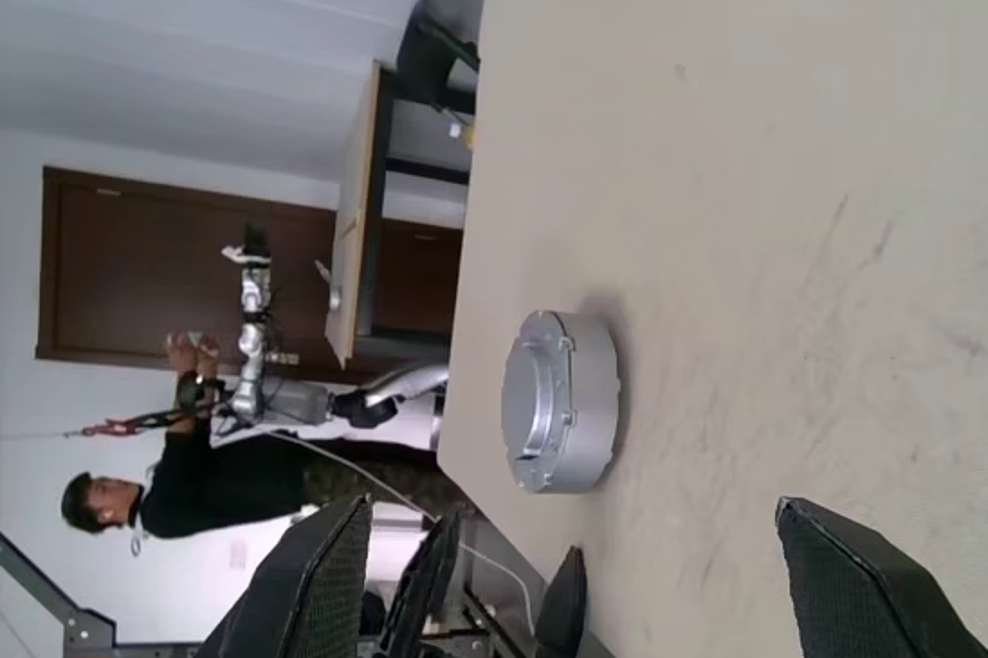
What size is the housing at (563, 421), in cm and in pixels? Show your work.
Real size: about 8.9 cm
Edge pixels: (563, 312), (563, 493)
Size in pixels = 493 - 312 = 181 px
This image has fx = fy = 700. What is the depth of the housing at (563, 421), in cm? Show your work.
Depth = focal length * real size / size in pixels = 700 * 8.9 / 181 = 34.4 cm
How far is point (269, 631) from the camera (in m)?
0.071
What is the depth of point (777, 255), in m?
0.233
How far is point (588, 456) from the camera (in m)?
0.335
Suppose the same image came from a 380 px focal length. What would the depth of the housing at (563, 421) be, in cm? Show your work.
Depth = focal length * real size / size in pixels = 380 * 8.9 / 181 = 18.7 cm
